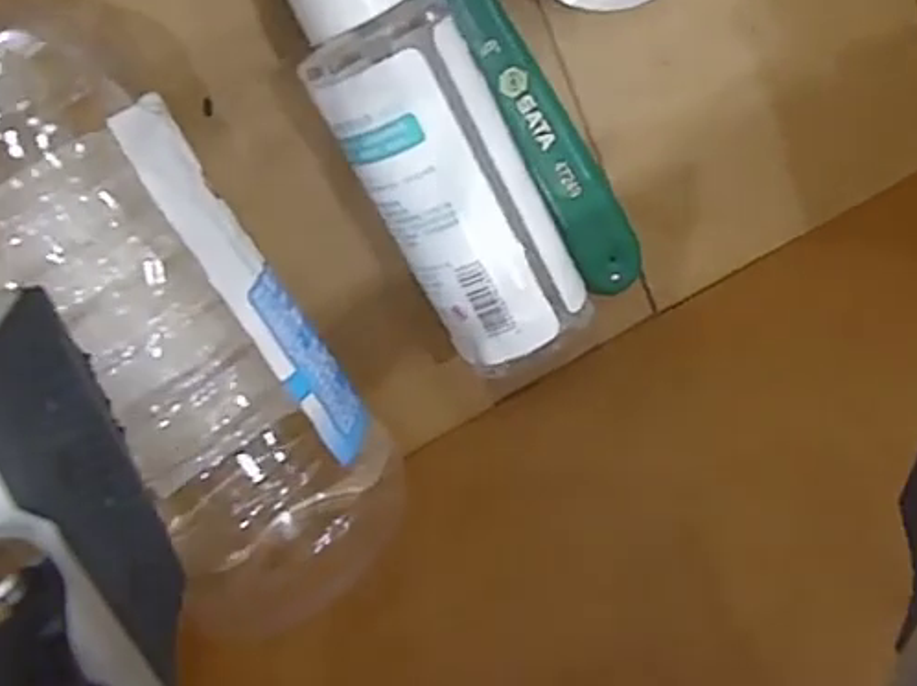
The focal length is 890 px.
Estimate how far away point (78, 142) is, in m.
0.172
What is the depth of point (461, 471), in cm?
24.9
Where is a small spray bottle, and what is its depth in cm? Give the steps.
Pixel: (394, 83)
Endpoints: (332, 128), (472, 60)
Span in the image = √((472 − 332)² + (128 − 60)²) = 156 px
Actual span ≈ 3.7 cm
Depth = focal length × actual span / span in the image = 890 × 3.7 / 156 = 21.1 cm
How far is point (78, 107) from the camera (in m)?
0.172
